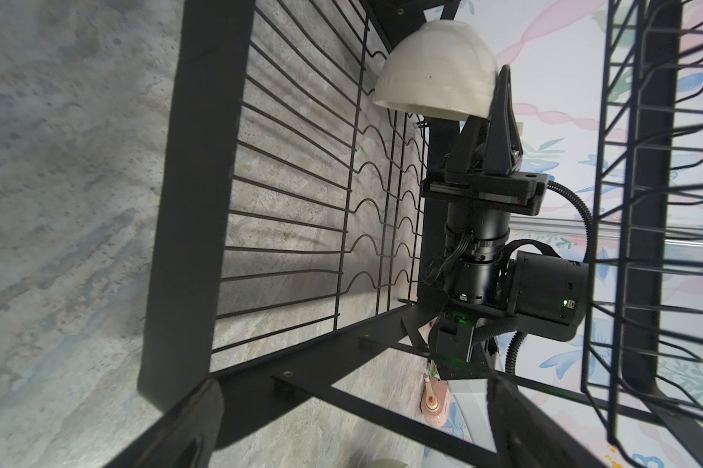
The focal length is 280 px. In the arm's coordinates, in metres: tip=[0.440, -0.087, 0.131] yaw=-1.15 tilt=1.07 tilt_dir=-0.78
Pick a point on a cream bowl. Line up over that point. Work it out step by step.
Cream bowl: pixel (434, 70)
Where the gripper would land: (175, 314)
Offset right in the image ~ 0.160 m
Offset up in the image ~ 0.149 m
Image right, in the arm's axes = (cos(yaw), sin(yaw)) = (cos(-1.15), sin(-1.15)) = (0.408, -0.913)
Image up, in the arm's axes = (-sin(yaw), cos(yaw)) = (0.913, 0.408)
Move = offset right * image right + offset up * image up = 0.160 * (0.408, -0.913) + 0.149 * (0.913, 0.408) = (0.201, -0.085) m
Goal = tip + move = (0.440, -0.087) + (0.201, -0.085) = (0.641, -0.172) m
Distance to move = sqrt(0.201**2 + (-0.085)**2) = 0.218 m
Lined up before the move (within 0.02 m)? 0.218 >= 0.02, so no
